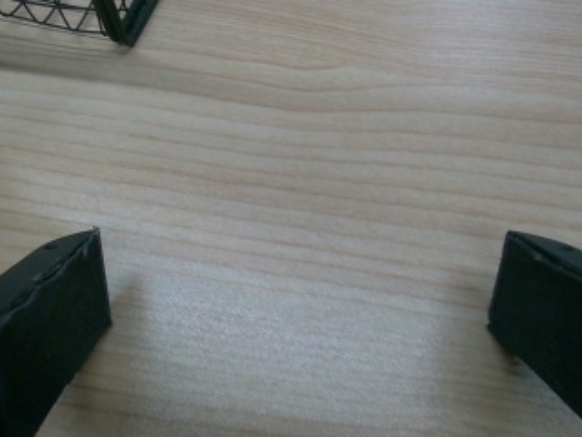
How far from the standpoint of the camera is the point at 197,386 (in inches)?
3.50

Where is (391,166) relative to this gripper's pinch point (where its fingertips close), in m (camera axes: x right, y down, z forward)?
(0.029, -0.022, 0.005)

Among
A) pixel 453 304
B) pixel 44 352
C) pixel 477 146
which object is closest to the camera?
pixel 44 352

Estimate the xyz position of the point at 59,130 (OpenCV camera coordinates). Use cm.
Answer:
(-7.2, -2.7, 11.8)

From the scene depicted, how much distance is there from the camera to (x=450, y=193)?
0.377 ft

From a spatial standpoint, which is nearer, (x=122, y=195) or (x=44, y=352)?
(x=44, y=352)

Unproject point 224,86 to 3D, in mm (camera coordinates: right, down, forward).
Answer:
(-22, -43, 128)

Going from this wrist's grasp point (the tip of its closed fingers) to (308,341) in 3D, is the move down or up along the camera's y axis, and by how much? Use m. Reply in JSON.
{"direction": "down", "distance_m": 0.023}

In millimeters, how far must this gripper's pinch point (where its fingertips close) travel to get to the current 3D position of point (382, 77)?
64

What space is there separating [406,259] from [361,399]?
3.7 cm

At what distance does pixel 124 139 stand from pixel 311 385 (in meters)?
0.09

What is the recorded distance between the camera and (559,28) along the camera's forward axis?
148 mm

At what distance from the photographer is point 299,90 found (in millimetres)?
129

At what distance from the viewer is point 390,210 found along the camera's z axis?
11.1 centimetres

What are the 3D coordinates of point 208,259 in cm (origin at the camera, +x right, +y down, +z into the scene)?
(-2.2, 1.1, 10.2)

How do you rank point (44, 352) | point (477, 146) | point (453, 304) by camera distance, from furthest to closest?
point (477, 146), point (453, 304), point (44, 352)

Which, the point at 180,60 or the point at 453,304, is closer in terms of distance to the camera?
the point at 453,304

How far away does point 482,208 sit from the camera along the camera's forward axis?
113 millimetres

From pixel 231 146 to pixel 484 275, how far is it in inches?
3.06

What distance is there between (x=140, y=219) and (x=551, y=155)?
12.1 centimetres

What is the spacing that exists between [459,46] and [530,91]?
0.03 meters

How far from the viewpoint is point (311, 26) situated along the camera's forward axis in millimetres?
143

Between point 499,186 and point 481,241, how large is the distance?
19mm

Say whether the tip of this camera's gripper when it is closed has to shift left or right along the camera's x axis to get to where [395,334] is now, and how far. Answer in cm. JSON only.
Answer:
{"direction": "right", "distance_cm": 2.4}

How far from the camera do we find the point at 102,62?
0.13m

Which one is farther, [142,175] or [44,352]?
[142,175]

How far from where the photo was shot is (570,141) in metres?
0.13
